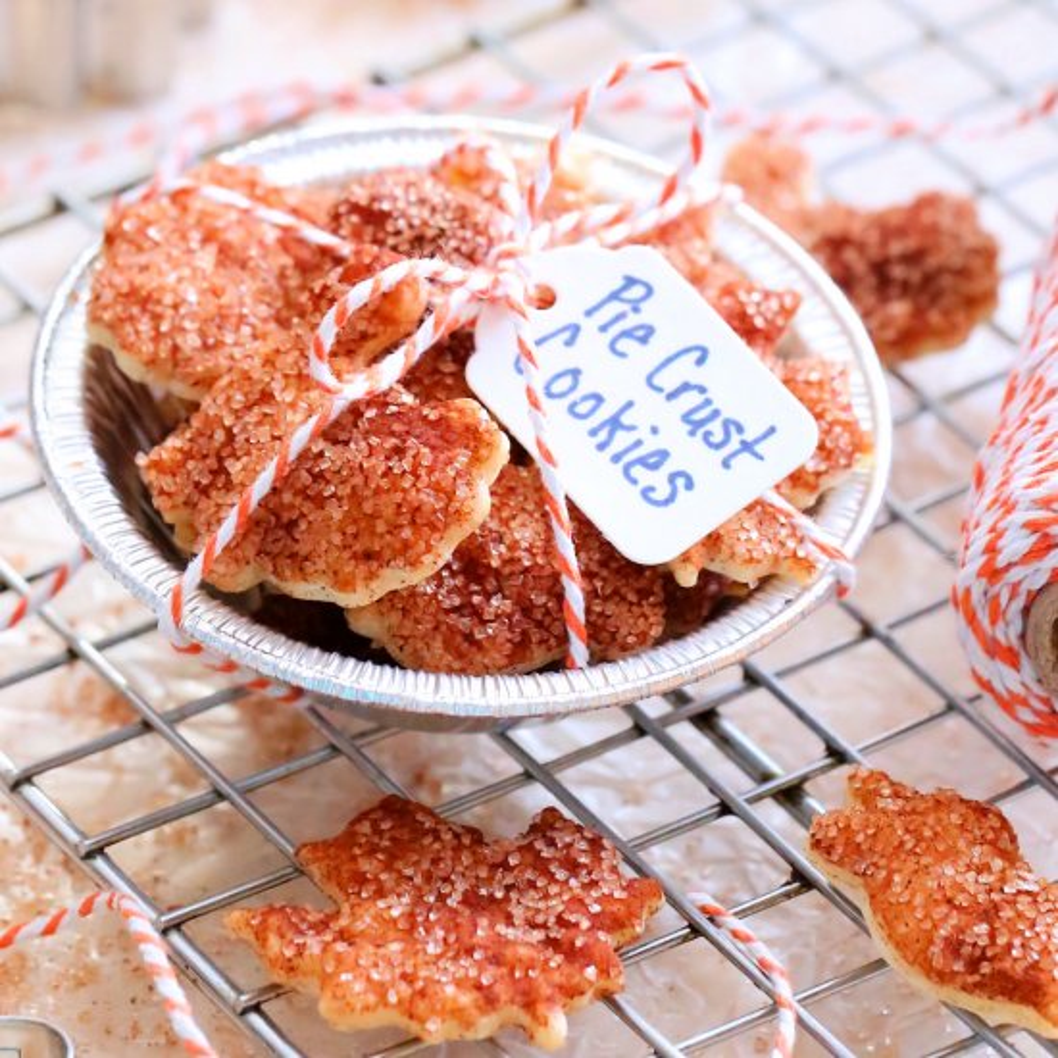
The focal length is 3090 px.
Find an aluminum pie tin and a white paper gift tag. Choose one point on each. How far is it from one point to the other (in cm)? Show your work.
Aluminum pie tin: pixel (377, 689), depth ≈ 42.1 cm
White paper gift tag: pixel (641, 401), depth ≈ 43.9 cm
Offset across the image ≈ 5.4 cm
Depth offset = 43.9 - 42.1 = 1.8 cm
Distance = √(offset across the image² + depth offset²) = √(5.4² + 1.8²) = 5.7 cm
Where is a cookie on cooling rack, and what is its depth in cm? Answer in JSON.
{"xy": [454, 924], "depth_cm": 42.0}
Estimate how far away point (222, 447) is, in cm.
42.9
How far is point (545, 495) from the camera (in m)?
0.433
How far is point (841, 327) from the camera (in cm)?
47.2
